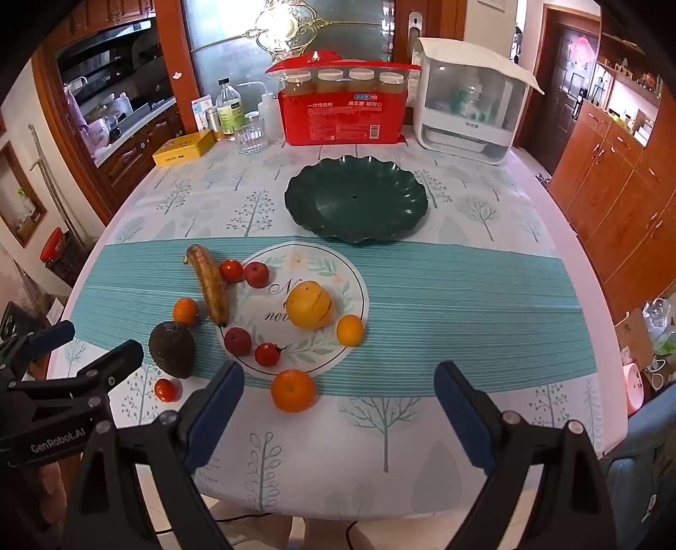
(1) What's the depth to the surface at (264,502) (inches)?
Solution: 7.8
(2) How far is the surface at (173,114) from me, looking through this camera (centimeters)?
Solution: 130.4
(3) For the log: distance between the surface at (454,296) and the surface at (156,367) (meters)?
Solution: 0.421
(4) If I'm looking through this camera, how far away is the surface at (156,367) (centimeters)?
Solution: 27.7
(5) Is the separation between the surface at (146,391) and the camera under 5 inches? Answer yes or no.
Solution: No
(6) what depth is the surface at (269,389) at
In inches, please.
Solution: 10.6
